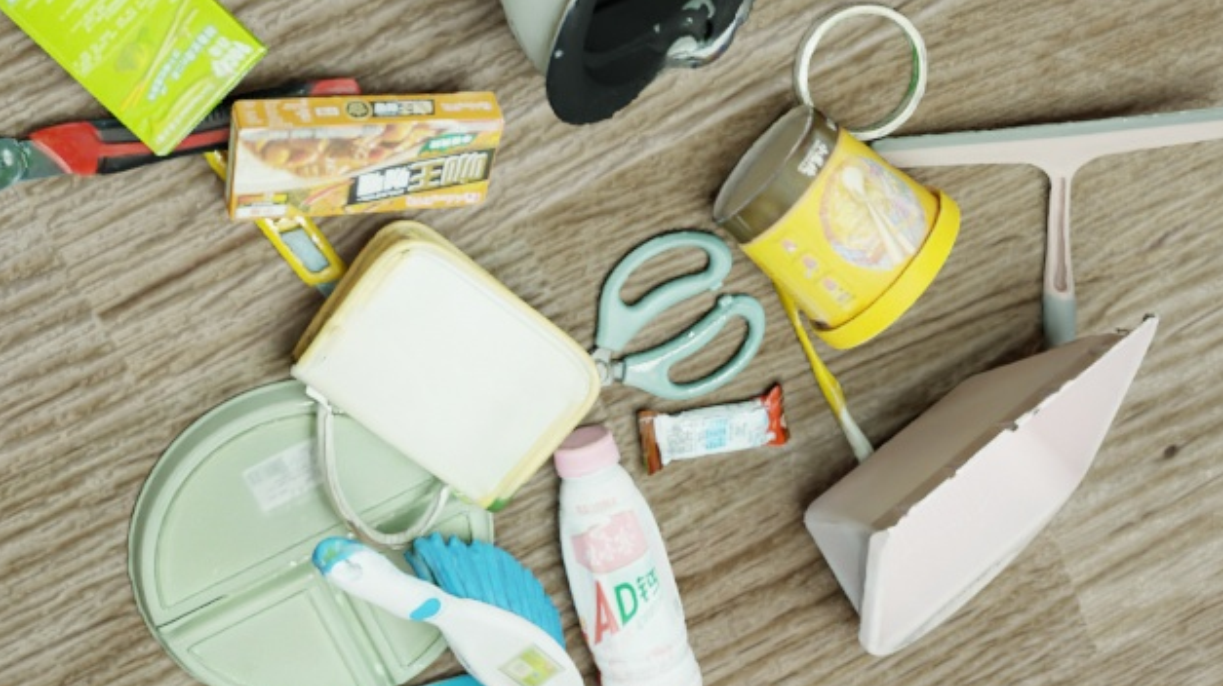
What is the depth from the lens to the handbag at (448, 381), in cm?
108.6
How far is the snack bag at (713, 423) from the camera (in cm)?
117.3
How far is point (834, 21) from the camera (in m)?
1.124
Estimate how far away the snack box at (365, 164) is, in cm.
103.6
